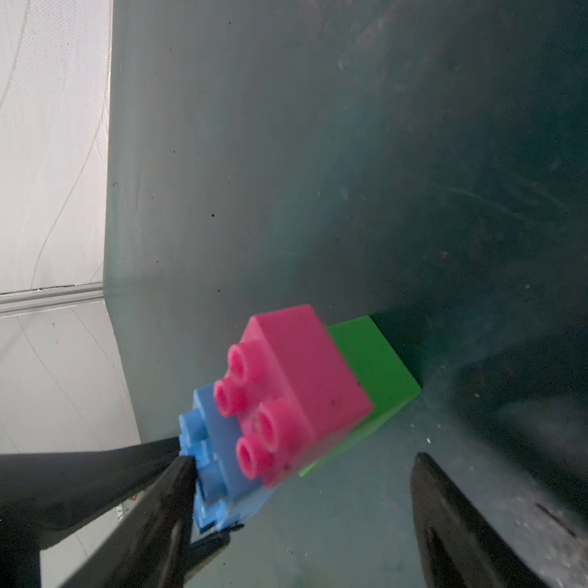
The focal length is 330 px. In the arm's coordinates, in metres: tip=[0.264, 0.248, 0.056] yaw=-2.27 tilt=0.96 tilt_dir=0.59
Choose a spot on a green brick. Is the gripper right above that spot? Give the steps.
Green brick: pixel (383, 376)
Going straight down, the gripper lands at: (296, 476)
Gap right in the image ≈ -0.001 m
Gap up in the image ≈ 0.019 m
Image right, in the arm's axes = (cos(yaw), sin(yaw)) = (cos(-2.27), sin(-2.27)) = (-0.644, -0.765)
Image up, in the arm's axes = (-sin(yaw), cos(yaw)) = (0.765, -0.644)
Move = gap right × image right + gap up × image up = -0.001 × (-0.644, -0.765) + 0.019 × (0.765, -0.644) = (0.015, -0.011) m
Goal = tip + move = (0.264, 0.248) + (0.015, -0.011) = (0.279, 0.237) m
Length of the move = √(0.015² + (-0.011)²) = 0.019 m
Lined up (within 0.02 m)? 0.019 < 0.02, so yes
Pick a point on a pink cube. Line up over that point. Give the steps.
Pink cube: pixel (288, 386)
Going straight down, the gripper lands at: (296, 476)
Gap right in the image ≈ 0.004 m
Gap up in the image ≈ 0.031 m
Image right, in the arm's axes = (cos(yaw), sin(yaw)) = (cos(-2.27), sin(-2.27)) = (-0.644, -0.765)
Image up, in the arm's axes = (-sin(yaw), cos(yaw)) = (0.765, -0.644)
Move = gap right × image right + gap up × image up = 0.004 × (-0.644, -0.765) + 0.031 × (0.765, -0.644) = (0.021, -0.023) m
Goal = tip + move = (0.264, 0.248) + (0.021, -0.023) = (0.285, 0.225) m
Length of the move = √(0.021² + (-0.023)²) = 0.031 m
Lined up before the move (within 0.02 m)? 0.031 ≥ 0.02, so no
